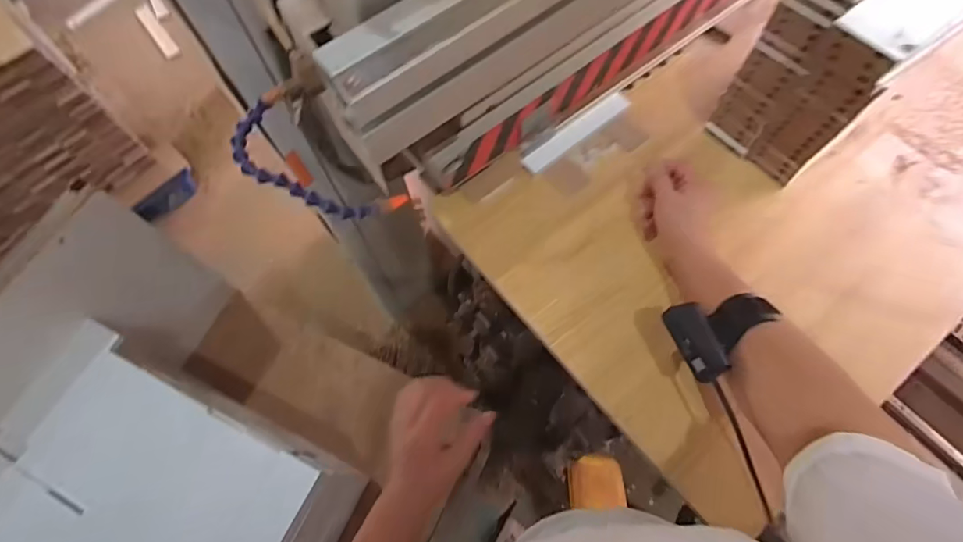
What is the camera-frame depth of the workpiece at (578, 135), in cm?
64.1
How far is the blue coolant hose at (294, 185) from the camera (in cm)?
50.6
